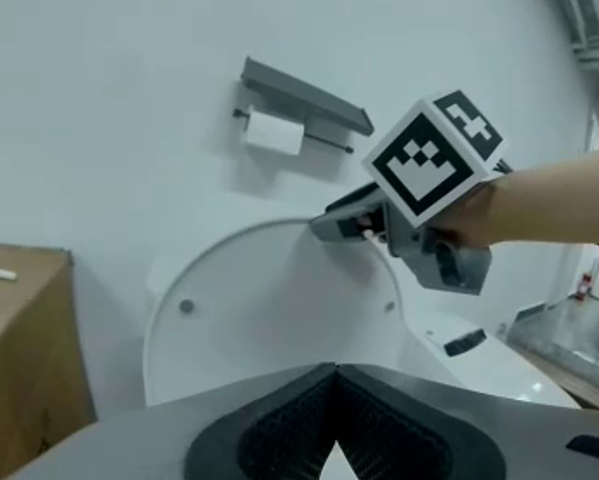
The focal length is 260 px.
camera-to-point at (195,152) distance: 488 millimeters.
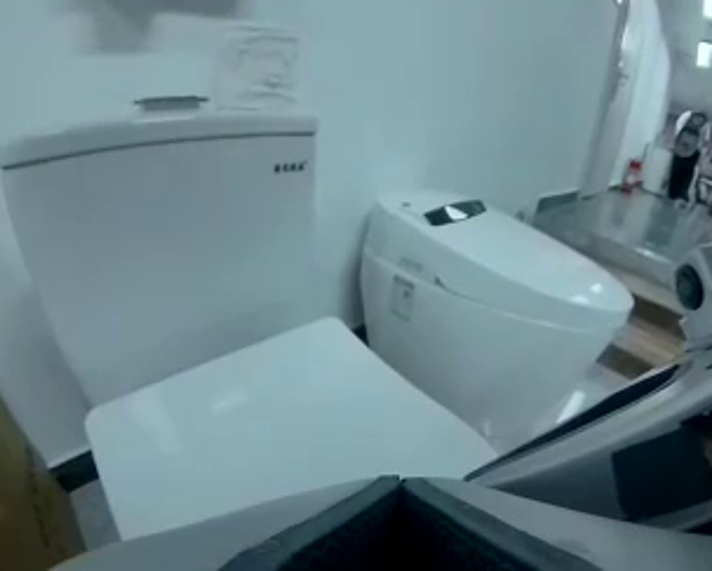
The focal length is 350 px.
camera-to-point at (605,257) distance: 1605 millimeters.
